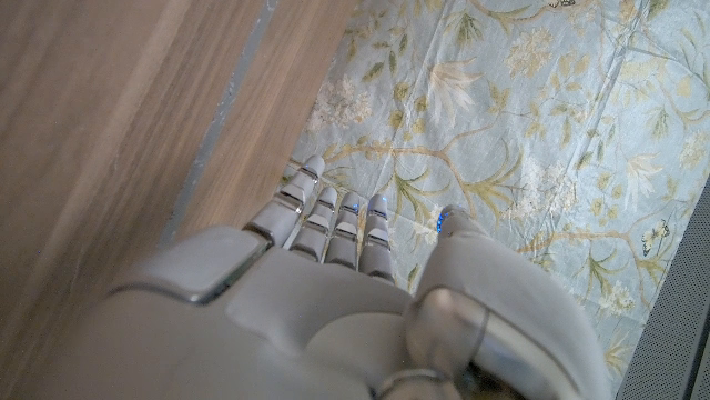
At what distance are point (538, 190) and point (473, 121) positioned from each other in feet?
0.576

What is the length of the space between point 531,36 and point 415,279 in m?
0.467

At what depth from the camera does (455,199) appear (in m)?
0.473

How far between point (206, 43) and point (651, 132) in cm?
75.3

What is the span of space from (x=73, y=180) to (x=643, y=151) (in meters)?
0.802

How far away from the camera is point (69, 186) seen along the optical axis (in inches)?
4.73

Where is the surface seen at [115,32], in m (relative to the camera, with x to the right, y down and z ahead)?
(-0.112, -0.075, 0.114)

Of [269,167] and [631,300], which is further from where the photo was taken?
[631,300]

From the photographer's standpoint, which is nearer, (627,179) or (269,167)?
(269,167)

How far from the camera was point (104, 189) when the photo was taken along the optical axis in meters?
0.138

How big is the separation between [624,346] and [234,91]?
856mm

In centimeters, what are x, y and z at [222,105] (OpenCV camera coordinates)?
(-11.7, -8.1, 21.0)

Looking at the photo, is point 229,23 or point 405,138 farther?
point 405,138

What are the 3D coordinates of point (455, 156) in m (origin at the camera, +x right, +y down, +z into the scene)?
(0.181, -0.091, 0.466)

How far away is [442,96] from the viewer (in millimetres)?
460

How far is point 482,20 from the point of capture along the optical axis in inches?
17.82

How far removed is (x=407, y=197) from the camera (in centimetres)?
47.3

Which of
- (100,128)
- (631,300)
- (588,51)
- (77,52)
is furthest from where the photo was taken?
(631,300)

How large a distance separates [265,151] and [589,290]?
669mm

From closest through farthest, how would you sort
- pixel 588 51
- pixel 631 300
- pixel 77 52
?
pixel 77 52
pixel 588 51
pixel 631 300

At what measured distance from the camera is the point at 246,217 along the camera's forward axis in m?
0.372

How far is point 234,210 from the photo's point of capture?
1.040ft

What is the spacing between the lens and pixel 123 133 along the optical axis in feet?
0.447
